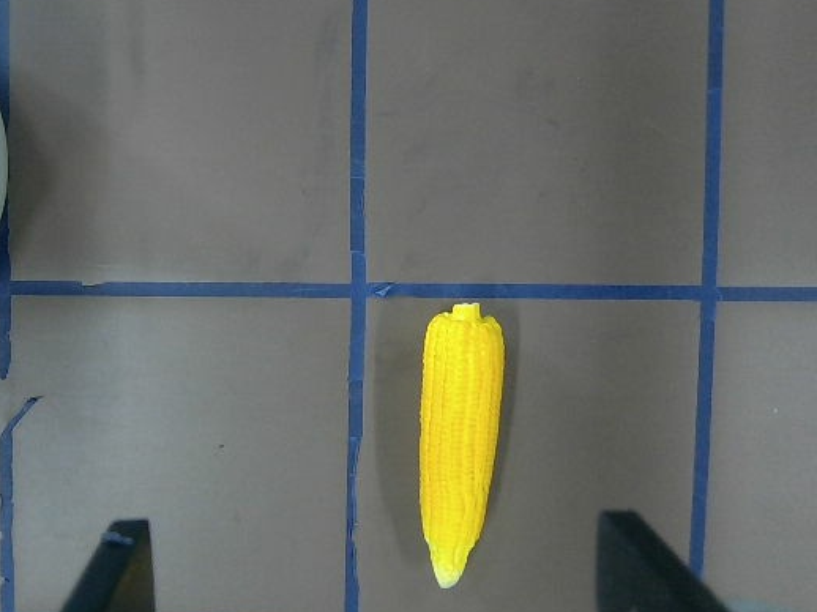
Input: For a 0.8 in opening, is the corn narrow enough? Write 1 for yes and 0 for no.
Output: 0
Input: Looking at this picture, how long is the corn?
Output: 7.4 in.
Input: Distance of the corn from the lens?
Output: 18.1 in.
